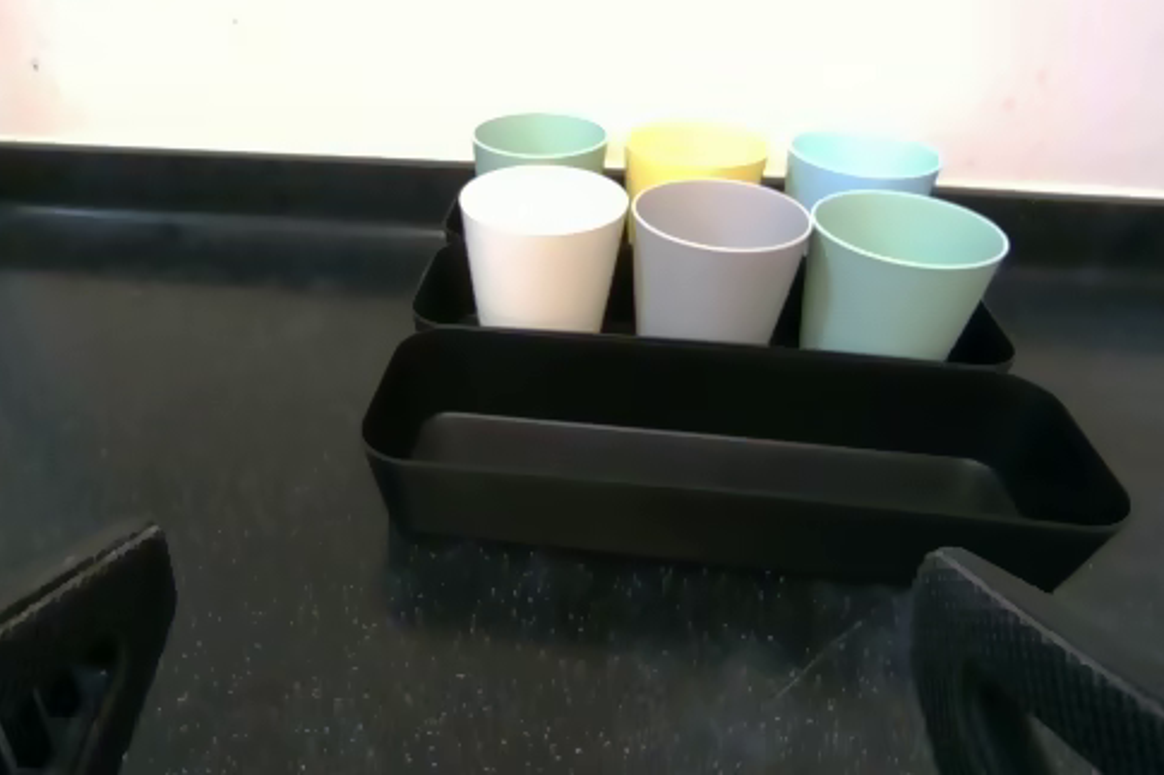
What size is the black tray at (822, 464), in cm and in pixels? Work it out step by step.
True size ~ 25.8 cm
Opposite edges: (366, 418), (1123, 494)
Size in the image = sqrt((1123 - 366)**2 + (494 - 418)**2) = 761 px
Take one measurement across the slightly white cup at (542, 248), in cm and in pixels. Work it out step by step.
True size ~ 6.5 cm
Opposite edges: (469, 248), (618, 248)
Size in the image = 618 - 469 = 149 px
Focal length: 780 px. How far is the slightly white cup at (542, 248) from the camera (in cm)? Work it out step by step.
Depth = focal length * true size / size in the image = 780 * 6.5 / 149 = 34.0 cm
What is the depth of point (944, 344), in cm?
31.8
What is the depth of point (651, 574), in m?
0.285
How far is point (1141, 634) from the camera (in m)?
0.257
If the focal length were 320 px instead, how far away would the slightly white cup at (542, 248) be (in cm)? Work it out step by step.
Depth = focal length * true size / size in the image = 320 * 6.5 / 149 = 14.0 cm
